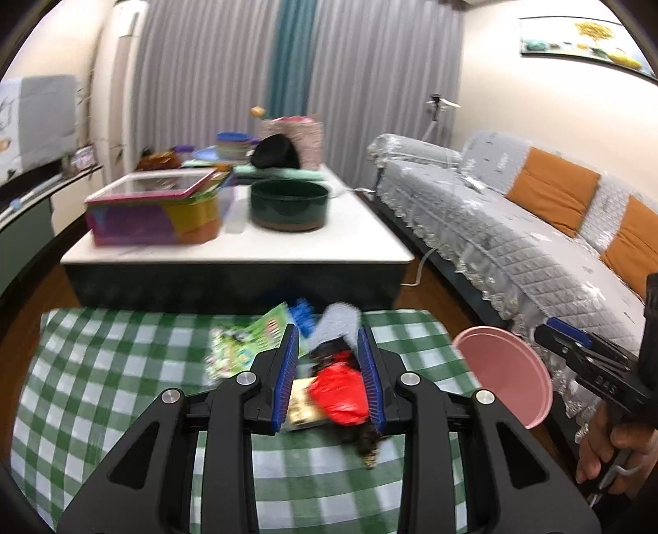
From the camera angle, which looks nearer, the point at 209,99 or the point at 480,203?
the point at 480,203

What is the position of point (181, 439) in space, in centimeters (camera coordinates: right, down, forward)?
(-4.4, 5.1, 5.2)

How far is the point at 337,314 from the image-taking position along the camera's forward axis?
1.117 ft

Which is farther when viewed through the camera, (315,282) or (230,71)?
(230,71)

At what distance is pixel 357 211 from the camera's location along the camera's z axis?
0.53m

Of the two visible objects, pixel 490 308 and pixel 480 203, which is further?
pixel 480 203

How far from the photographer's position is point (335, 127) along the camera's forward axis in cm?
193.1

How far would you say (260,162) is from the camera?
0.66 metres

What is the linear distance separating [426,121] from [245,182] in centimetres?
209.1

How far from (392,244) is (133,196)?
0.40m

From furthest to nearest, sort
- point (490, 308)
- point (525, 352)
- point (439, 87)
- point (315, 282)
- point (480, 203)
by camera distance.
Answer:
1. point (439, 87)
2. point (480, 203)
3. point (490, 308)
4. point (525, 352)
5. point (315, 282)

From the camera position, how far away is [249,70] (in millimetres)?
1490

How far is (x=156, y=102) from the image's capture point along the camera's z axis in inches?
55.32

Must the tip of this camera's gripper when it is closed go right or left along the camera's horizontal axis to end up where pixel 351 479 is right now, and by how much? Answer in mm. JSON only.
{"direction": "right", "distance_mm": 22}

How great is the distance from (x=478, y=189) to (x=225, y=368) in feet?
4.38

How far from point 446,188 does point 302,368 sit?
1.04m

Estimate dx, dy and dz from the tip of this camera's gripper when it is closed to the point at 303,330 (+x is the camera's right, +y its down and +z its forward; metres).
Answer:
(-0.034, 0.049, 0.202)

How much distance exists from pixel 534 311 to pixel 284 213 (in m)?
0.74

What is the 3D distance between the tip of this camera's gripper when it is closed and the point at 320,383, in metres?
0.13

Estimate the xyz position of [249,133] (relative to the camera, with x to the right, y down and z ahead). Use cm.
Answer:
(-65.6, -109.9, 179.0)

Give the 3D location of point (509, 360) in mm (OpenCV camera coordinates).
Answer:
(400, 204, 429)

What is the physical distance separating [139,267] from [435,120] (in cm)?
231.7

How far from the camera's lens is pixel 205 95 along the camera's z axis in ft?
5.01

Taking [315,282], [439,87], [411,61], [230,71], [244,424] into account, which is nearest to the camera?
[244,424]

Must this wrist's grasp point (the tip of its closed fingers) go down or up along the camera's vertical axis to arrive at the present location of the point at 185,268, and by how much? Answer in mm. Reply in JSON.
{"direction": "up", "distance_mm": 34}

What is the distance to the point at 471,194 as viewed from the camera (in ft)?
3.30

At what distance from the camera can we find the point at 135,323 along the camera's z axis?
29.9 centimetres
